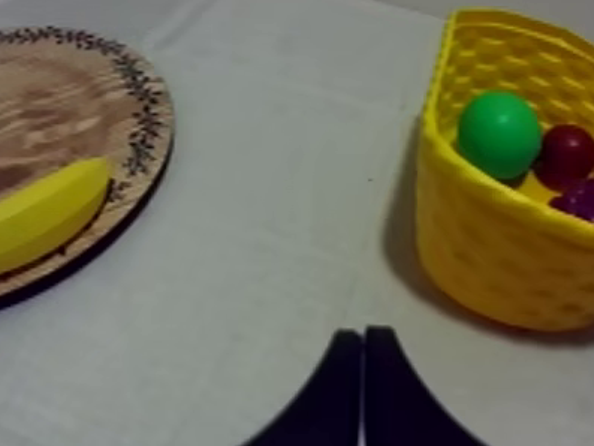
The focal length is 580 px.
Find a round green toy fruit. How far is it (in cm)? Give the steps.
Position in the image: (500, 127)
Edges: (463, 110), (536, 155)
Size in pixels = √((536 - 463)² + (155 - 110)²) = 86 px
True size ≈ 6.0 cm
Distance from the camera = focal length × true size / size in pixels = 580 × 6.0 / 86 = 40.5 cm
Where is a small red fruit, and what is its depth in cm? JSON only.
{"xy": [566, 160], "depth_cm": 42.1}
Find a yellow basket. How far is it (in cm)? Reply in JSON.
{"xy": [539, 268], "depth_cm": 28.5}
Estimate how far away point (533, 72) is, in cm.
43.2
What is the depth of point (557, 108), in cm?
44.3
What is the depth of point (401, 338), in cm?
31.5
